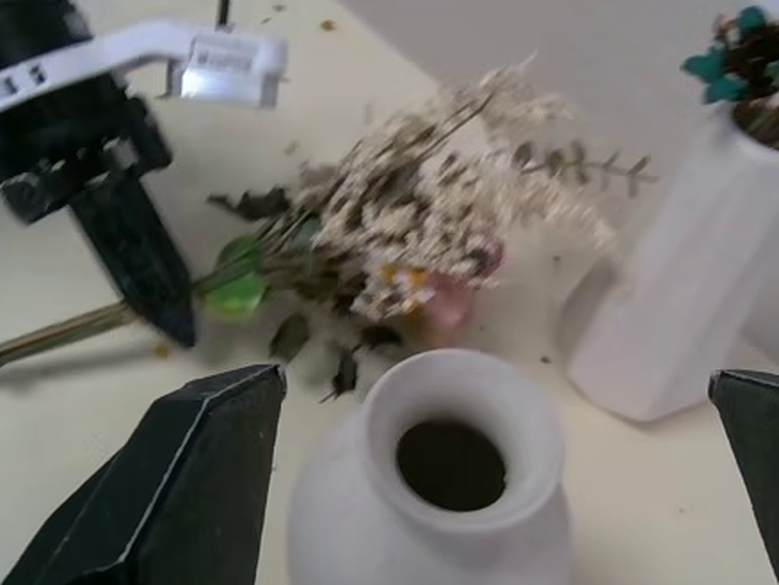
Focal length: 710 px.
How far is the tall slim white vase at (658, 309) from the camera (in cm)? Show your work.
True size ≈ 14.2 cm
Endpoints: (601, 406), (757, 143)
Size in the image = √((757 - 601)² + (406 - 143)²) = 306 px
Depth = focal length × true size / size in the image = 710 × 14.2 / 306 = 32.9 cm
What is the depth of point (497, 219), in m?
0.325
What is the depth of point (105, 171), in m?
0.261
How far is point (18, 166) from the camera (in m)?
0.250
